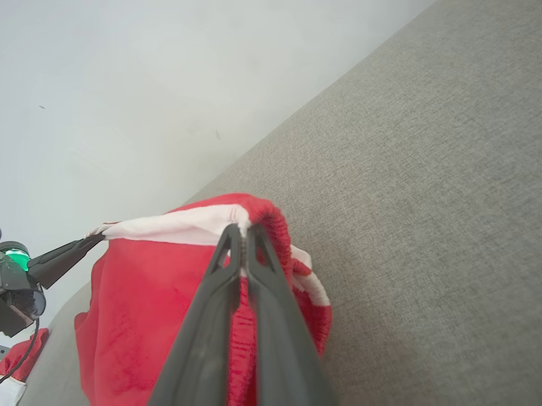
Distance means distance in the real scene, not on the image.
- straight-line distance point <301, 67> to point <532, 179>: 41 cm.
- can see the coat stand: Nope.
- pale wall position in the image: <89, 84>
